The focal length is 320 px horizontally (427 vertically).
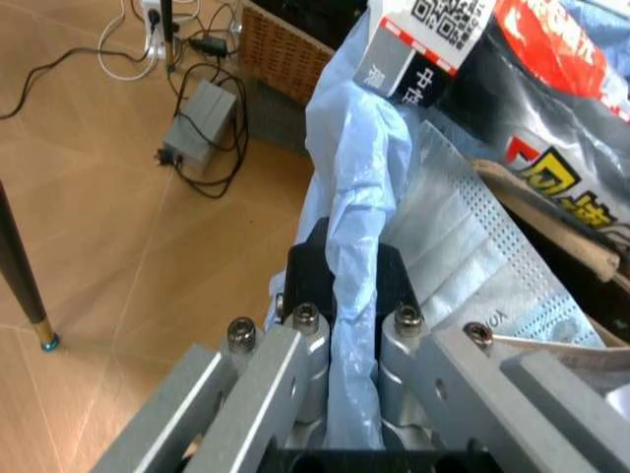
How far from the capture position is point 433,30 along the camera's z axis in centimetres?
8.2

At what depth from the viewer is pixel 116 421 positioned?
0.666m

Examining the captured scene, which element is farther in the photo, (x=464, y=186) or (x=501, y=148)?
(x=464, y=186)

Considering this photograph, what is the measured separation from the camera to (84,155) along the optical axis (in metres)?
0.894

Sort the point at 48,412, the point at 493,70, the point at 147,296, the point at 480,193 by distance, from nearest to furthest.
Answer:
1. the point at 493,70
2. the point at 480,193
3. the point at 48,412
4. the point at 147,296

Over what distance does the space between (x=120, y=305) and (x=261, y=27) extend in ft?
2.161

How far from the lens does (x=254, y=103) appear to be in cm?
100.9

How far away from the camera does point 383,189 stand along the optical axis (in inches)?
3.76

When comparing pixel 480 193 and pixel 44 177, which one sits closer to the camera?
pixel 480 193

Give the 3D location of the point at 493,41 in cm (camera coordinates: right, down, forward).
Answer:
(4.5, -3.7, 7.9)

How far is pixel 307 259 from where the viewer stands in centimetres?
11.3

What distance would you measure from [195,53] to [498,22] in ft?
4.181

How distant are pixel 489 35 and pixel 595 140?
0.036 meters

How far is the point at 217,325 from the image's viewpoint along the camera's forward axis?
0.796 metres

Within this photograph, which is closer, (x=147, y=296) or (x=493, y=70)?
(x=493, y=70)

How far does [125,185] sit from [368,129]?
37.93 inches

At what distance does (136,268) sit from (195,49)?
0.684 metres

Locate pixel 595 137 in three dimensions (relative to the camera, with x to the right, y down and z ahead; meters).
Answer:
(0.074, -0.020, 0.083)

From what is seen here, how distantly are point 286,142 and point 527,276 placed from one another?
98.4cm

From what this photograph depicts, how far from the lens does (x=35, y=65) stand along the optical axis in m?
0.976

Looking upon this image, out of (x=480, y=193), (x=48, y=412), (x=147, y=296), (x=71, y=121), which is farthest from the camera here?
(x=71, y=121)

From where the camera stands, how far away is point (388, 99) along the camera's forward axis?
9.7 cm

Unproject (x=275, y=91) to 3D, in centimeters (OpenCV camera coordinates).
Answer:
(-12.1, -35.3, 102.6)
